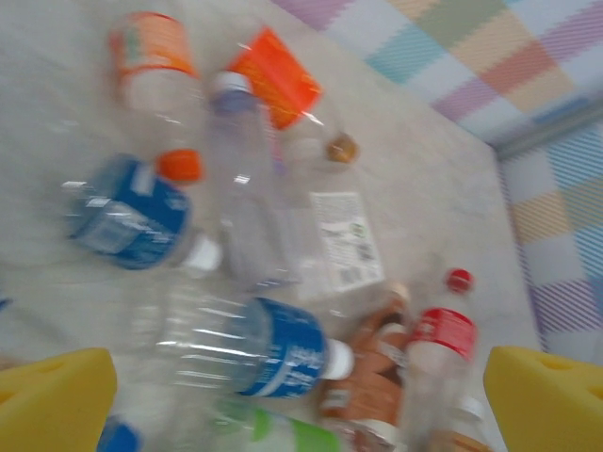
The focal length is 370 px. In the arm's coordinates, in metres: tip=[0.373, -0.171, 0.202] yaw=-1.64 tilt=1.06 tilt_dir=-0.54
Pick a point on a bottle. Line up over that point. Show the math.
Bottle: at (254, 211)
Spot straight below the gripper: (107, 386)
Error right in the picture ≈ 0.070 m
Error up in the picture ≈ 0.122 m
Picture right, in the arm's axes = (cos(yaw), sin(yaw)) = (cos(-1.64), sin(-1.64)) = (-0.069, -0.998)
Picture up, in the arm's axes = (-sin(yaw), cos(yaw)) = (0.998, -0.069)
Move = error right × picture right + error up × picture up = 0.070 × (-0.069, -0.998) + 0.122 × (0.998, -0.069) = (0.117, -0.078) m
Goal = tip + move = (0.373, -0.171) + (0.117, -0.078) = (0.490, -0.249) m
Length of the move = √(0.117² + (-0.078)²) = 0.141 m
Already lined up (within 0.02 m)? 0.141 ≥ 0.02, so no
